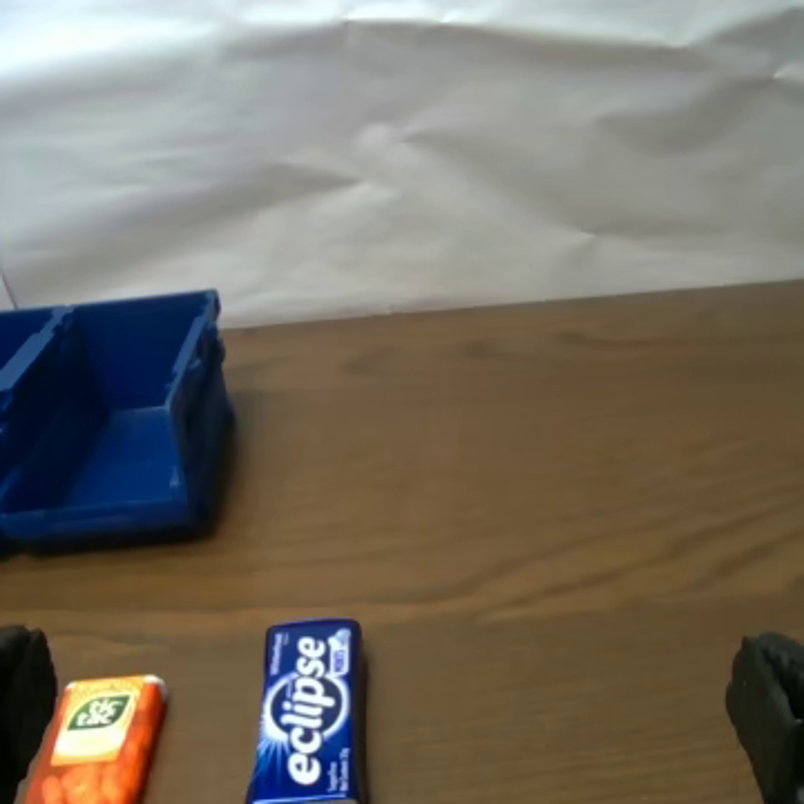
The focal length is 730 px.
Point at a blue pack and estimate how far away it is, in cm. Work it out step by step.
Position in the image: (307, 713)
Edge pixels: (262, 711), (365, 711)
Apparent size = 365 - 262 = 103 px
True size ≈ 3.7 cm
Distance from the camera = focal length × true size / apparent size = 730 × 3.7 / 103 = 26.2 cm
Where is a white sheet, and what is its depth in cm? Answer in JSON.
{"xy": [467, 135], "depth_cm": 53.0}
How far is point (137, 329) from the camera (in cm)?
47.0
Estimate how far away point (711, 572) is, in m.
0.34
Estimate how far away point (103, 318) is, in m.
0.46
